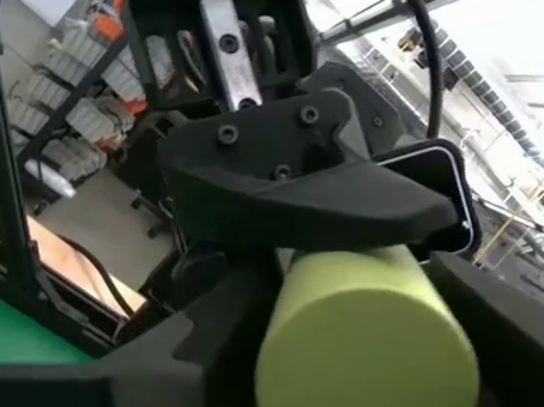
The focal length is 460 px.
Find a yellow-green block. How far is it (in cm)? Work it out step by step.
Pixel: (367, 368)
Edge pixels: (262, 345), (471, 345)
Span in pixels = 471 − 262 = 209 px
Real span ≈ 2.9 cm
Distance = focal length × real span / span in pixels = 460 × 2.9 / 209 = 6.4 cm
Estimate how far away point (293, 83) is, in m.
0.142
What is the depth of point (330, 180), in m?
0.088
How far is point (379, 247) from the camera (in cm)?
7.7
